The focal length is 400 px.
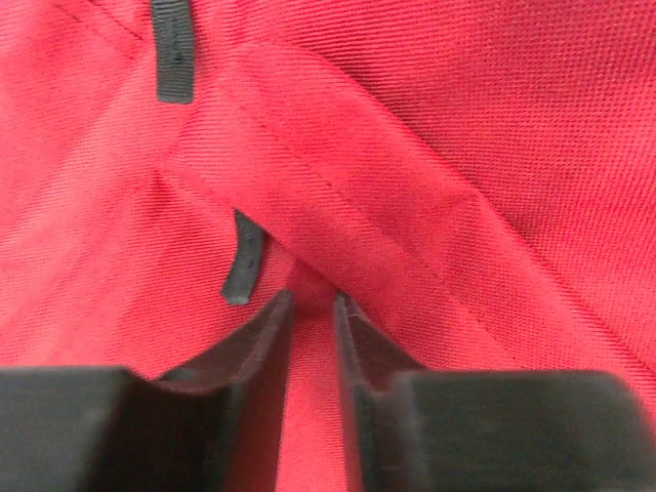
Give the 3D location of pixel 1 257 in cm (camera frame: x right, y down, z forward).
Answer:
(-11.6, 0.2, 14.0)

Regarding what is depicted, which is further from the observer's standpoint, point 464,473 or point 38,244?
point 38,244

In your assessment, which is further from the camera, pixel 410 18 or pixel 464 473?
pixel 410 18

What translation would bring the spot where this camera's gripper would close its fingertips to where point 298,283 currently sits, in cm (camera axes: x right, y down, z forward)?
(-0.5, -0.7, -0.8)

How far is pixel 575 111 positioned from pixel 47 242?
0.556 ft

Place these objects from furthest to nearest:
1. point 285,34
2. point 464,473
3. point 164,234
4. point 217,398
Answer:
1. point 164,234
2. point 285,34
3. point 217,398
4. point 464,473

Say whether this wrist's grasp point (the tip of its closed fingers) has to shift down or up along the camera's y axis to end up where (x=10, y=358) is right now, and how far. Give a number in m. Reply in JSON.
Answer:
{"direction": "down", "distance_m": 0.020}

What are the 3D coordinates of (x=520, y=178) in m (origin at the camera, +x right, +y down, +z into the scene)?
(0.053, -0.020, 0.111)

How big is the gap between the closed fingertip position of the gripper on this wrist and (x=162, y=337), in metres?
0.058

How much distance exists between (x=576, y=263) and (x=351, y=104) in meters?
0.078

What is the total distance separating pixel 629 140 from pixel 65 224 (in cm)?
17.2

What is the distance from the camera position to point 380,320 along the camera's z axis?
0.137 metres

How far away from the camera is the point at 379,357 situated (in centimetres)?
8.7

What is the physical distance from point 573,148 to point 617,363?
63 mm

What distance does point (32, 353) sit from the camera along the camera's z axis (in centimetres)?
14.7

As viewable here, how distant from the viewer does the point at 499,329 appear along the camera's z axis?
0.396 feet

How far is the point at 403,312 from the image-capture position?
0.132 metres

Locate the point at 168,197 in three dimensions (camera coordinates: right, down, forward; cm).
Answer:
(-5.6, -1.8, 13.7)

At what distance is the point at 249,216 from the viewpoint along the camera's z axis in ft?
0.413

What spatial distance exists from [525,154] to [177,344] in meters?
0.133

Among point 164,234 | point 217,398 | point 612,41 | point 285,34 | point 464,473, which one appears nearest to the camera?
point 464,473

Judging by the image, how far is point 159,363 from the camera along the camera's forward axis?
0.152 metres

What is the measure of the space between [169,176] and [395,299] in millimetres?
84

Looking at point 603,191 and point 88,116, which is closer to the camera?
point 603,191

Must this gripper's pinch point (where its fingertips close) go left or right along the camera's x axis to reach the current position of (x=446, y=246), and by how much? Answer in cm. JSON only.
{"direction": "right", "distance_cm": 4.1}

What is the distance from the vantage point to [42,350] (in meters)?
0.148

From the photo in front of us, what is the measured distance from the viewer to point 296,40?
0.114m
